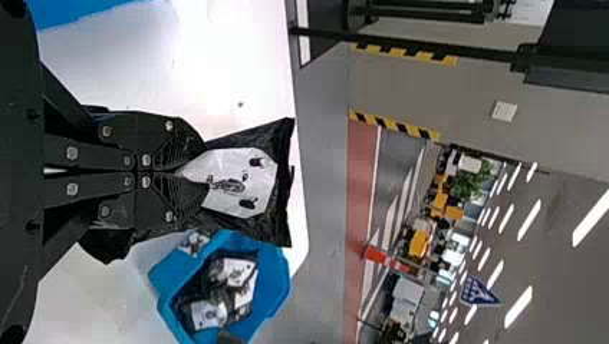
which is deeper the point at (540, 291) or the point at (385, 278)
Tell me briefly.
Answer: I'd go with the point at (385, 278).
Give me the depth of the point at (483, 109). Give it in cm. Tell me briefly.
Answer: Its depth is about 213cm.
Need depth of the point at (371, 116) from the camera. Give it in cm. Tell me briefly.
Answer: The point at (371, 116) sits about 264cm away.
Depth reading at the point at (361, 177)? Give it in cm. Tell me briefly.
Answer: The point at (361, 177) sits about 369cm away.
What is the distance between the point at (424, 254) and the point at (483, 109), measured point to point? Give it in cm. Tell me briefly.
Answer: I'd say 624cm.
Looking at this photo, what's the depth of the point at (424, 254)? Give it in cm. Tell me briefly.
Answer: Estimated at 760cm.
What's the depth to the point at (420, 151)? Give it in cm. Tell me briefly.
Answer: About 641cm from the camera.
